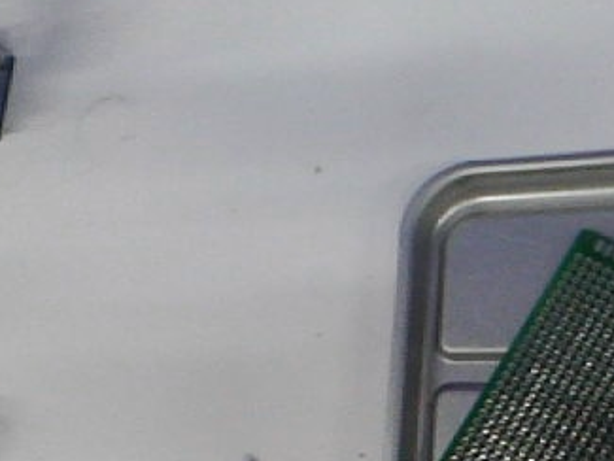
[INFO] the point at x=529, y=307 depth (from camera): 22 cm
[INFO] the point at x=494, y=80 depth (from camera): 25 cm
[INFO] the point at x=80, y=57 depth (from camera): 32 cm
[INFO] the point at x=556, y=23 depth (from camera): 25 cm
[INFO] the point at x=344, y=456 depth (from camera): 23 cm
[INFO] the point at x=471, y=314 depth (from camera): 23 cm
